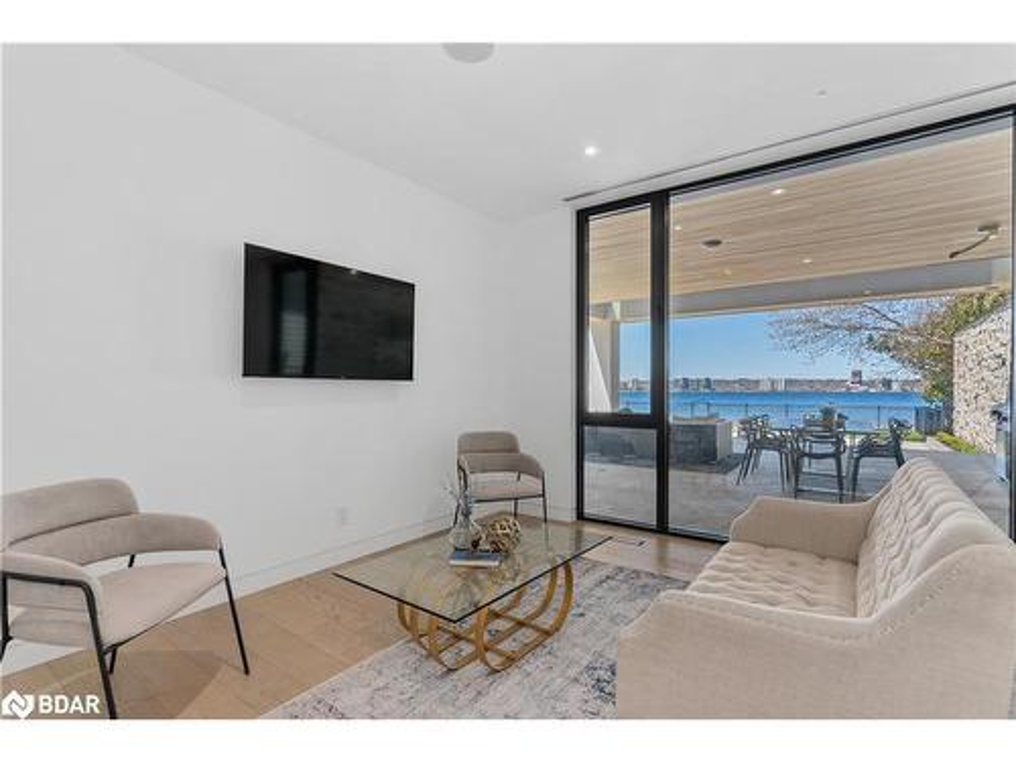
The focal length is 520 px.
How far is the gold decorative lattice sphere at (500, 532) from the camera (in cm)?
238.4
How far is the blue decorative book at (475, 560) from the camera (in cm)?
228.9
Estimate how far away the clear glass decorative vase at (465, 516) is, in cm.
240.6
